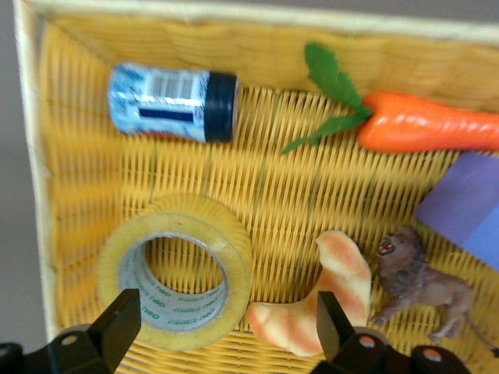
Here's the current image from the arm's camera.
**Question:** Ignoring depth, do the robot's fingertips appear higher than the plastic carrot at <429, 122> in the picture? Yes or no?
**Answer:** no

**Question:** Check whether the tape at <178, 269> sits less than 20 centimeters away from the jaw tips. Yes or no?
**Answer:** yes

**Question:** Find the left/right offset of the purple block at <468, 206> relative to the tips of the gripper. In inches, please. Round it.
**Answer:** right by 6 inches

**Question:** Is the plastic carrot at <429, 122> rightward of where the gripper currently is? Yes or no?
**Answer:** yes

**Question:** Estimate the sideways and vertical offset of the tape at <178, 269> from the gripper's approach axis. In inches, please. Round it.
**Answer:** left by 2 inches, then down by 1 inch

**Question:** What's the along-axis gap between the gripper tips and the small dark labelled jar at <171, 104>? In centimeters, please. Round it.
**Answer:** roughly 4 centimeters

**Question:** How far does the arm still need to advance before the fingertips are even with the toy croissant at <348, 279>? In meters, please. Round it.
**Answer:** roughly 0.06 meters

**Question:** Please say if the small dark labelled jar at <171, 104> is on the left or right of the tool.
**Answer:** left

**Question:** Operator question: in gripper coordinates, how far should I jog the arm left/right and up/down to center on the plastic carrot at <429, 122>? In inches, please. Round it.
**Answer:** right by 5 inches, then up by 4 inches

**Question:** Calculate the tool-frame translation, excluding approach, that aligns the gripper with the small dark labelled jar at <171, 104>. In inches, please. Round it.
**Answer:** left by 2 inches, then up by 4 inches

